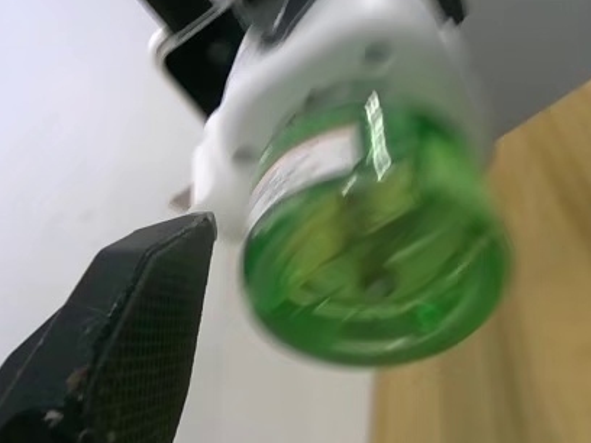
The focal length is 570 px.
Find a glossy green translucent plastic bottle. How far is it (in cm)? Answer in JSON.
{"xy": [375, 256], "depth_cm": 10.3}
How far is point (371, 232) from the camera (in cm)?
10.0
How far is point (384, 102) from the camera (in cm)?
11.3
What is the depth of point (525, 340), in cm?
39.5
